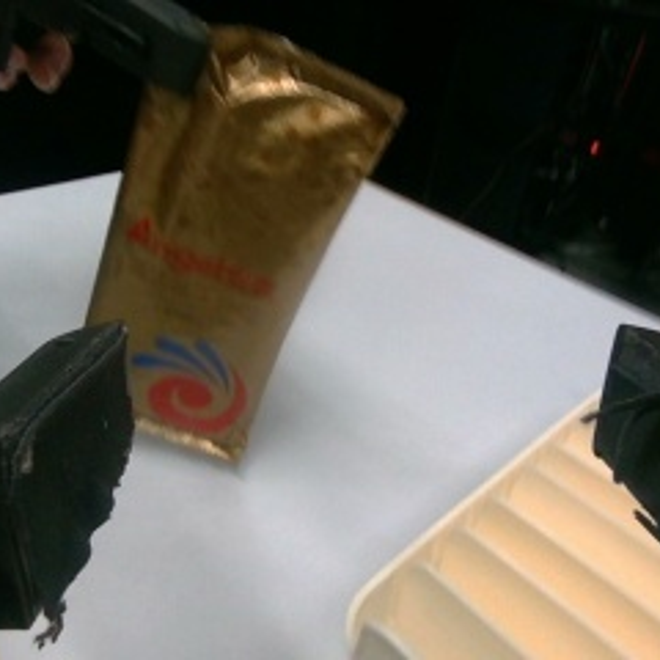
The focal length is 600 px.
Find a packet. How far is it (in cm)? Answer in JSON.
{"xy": [254, 155], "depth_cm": 21.3}
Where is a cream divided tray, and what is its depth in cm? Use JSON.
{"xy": [537, 578], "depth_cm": 22.9}
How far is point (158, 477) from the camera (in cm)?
31.3
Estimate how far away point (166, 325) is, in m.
0.253
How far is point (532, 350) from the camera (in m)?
0.435
